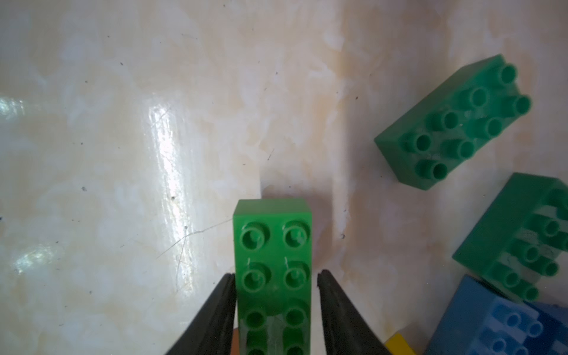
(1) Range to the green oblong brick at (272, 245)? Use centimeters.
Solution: approximately 7.8 cm
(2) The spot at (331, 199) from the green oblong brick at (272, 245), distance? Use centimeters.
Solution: approximately 5.4 cm
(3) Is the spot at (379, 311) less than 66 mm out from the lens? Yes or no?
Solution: no
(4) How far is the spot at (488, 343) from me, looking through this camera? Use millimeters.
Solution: approximately 114 mm
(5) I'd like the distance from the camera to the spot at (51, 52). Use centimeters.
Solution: approximately 9.8 cm
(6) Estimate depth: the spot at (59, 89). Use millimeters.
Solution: approximately 100 mm
